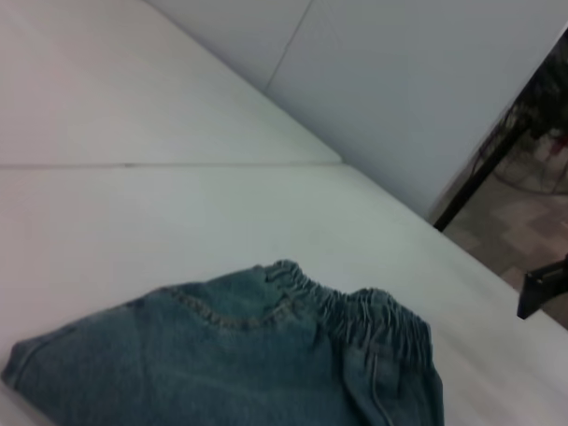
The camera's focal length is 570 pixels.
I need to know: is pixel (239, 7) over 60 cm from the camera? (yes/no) yes
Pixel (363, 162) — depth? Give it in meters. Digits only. 0.967
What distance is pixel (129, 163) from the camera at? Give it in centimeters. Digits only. 55.8
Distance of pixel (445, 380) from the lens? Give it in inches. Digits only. 20.3
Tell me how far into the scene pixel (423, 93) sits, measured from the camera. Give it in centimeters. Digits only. 89.3
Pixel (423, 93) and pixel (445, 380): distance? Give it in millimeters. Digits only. 510
